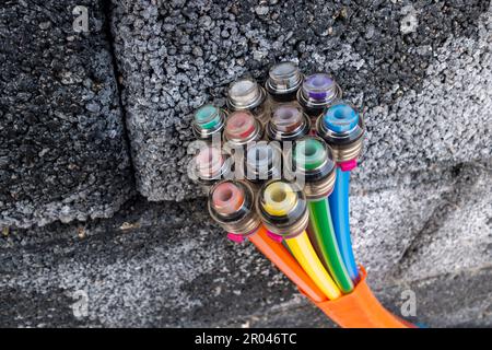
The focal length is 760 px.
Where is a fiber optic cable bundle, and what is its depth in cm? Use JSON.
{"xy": [291, 185], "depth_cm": 22.7}
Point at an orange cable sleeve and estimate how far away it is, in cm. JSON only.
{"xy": [360, 310], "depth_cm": 30.4}
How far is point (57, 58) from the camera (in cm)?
22.6
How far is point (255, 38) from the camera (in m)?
0.24
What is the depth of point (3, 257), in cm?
27.8
